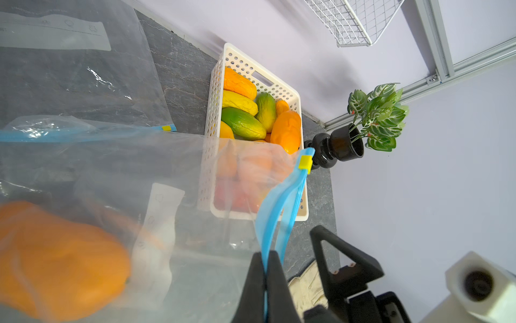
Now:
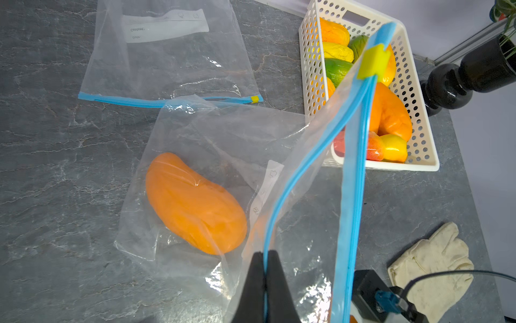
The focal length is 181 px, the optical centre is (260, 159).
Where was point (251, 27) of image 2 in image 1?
[157, 55]
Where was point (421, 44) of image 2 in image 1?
[315, 109]
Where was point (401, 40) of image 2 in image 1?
[296, 106]
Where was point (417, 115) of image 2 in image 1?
hidden
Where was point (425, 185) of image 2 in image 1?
[304, 227]
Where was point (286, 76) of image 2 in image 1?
[189, 114]
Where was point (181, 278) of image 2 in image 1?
out of view
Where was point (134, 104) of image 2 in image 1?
out of view
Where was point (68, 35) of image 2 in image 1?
out of view
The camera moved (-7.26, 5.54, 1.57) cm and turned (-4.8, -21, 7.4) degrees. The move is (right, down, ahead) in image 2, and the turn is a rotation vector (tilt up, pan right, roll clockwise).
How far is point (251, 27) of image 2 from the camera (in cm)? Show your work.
Same point in image 1: (157, 55)
Lens distortion: small, but non-square pixels can throw off triangulation
Depth ≈ 39.0 cm
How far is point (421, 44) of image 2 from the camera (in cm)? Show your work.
Same point in image 1: (315, 109)
Lens distortion: small, but non-square pixels can throw off triangulation
Depth ≈ 57.5 cm
